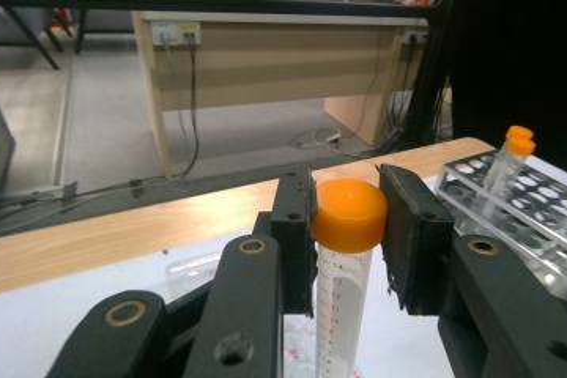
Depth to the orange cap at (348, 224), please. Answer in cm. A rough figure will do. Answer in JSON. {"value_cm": 9}
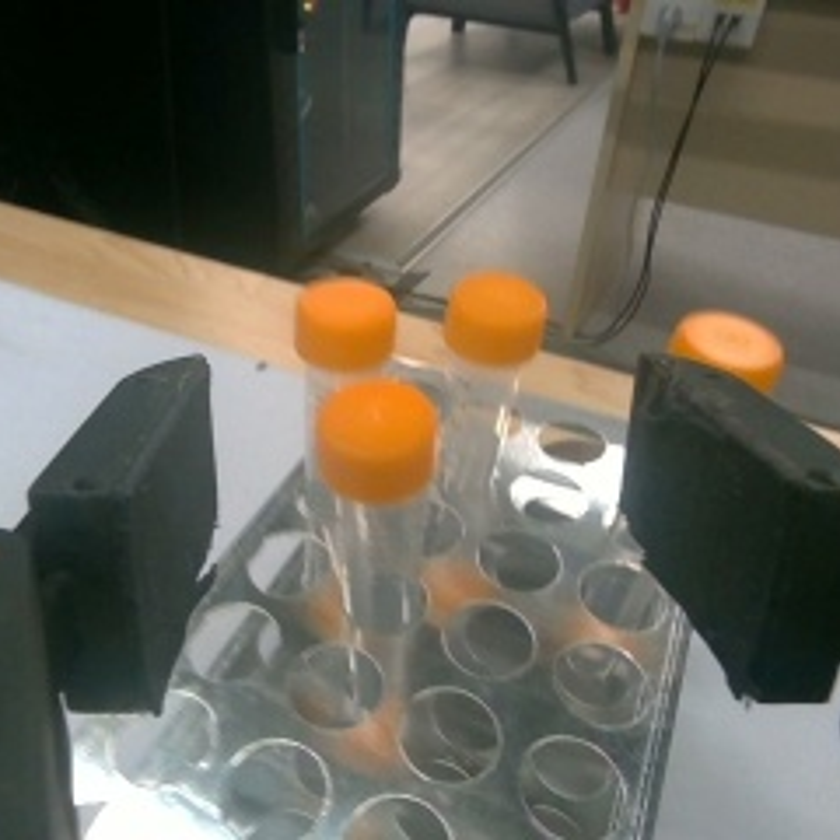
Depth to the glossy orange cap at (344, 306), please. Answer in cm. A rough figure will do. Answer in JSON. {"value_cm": 16}
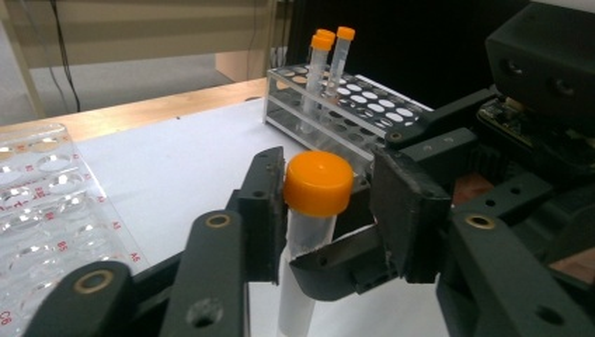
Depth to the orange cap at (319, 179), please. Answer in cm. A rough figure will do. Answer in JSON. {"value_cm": 9}
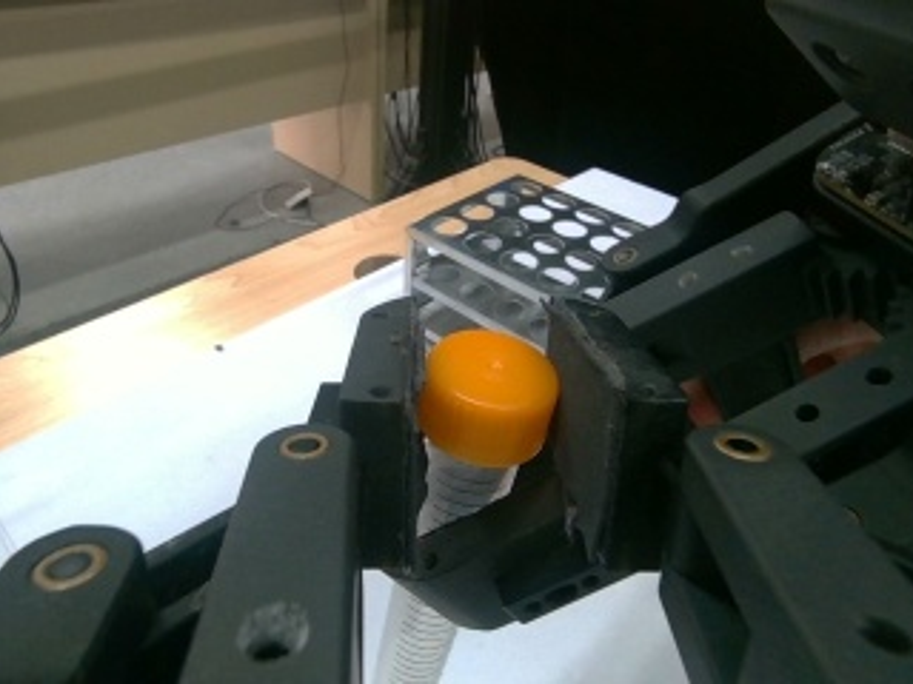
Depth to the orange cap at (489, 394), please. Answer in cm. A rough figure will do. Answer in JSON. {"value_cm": 9}
